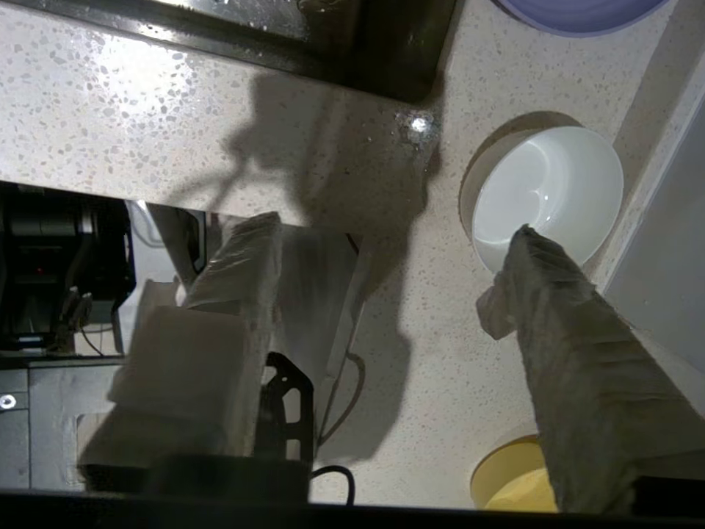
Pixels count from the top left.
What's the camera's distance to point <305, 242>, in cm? 36 centimetres
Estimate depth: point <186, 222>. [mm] 339 millimetres
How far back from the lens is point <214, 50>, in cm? 29 centimetres
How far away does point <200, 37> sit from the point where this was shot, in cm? 29 centimetres
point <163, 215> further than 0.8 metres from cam no
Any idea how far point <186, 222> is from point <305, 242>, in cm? 9 centimetres
